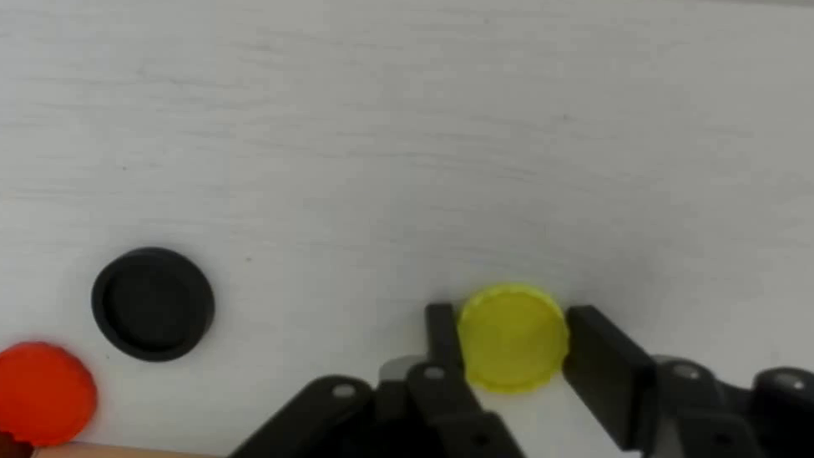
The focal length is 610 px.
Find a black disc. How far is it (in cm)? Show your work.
Position in the image: (152, 303)
Endpoints: (111, 261), (195, 345)
Size in the image = √((195 − 111)² + (345 − 261)²) = 119 px
Actual size ≈ 3.2 cm
Distance = focal length × actual size / size in the image = 610 × 3.2 / 119 = 16.4 cm
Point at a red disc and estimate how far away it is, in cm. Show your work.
Position in the image: (37, 392)
Endpoints: (1, 430), (75, 356)
Size in the image = √((75 − 1)² + (430 − 356)²) = 105 px
Actual size ≈ 3.3 cm
Distance = focal length × actual size / size in the image = 610 × 3.3 / 105 = 19.2 cm
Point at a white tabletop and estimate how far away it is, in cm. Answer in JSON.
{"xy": [371, 131], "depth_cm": 15.7}
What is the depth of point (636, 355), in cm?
13.5
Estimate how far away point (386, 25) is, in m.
0.149
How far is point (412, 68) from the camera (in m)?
0.151
